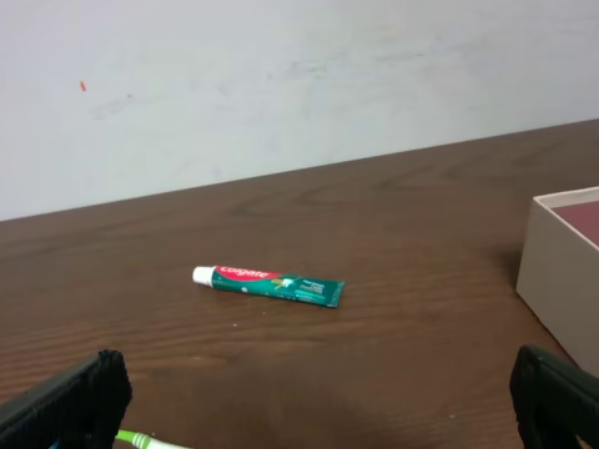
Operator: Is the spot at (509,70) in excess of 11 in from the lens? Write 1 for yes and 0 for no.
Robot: 1
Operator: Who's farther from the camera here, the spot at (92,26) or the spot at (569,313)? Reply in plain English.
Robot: Of the spot at (92,26) and the spot at (569,313), the camera is farther from the spot at (92,26).
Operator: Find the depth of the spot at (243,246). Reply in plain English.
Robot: From the viewpoint of this photo, the spot at (243,246) is 18.3 in away.
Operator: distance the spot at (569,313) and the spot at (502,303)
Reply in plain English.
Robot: The distance separating the spot at (569,313) and the spot at (502,303) is roughly 2.3 in.
